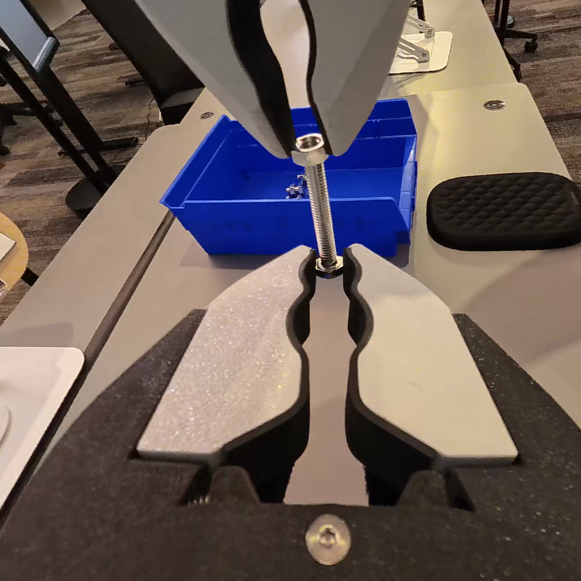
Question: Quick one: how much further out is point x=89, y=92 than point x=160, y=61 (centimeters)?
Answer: 211.4 cm

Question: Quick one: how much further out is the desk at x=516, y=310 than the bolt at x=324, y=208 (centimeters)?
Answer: 24.8 cm

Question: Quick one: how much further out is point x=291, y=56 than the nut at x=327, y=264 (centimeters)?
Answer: 90.4 cm

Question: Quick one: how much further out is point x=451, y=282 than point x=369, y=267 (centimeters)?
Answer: 29.8 cm

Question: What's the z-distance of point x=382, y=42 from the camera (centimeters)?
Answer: 7.5 cm

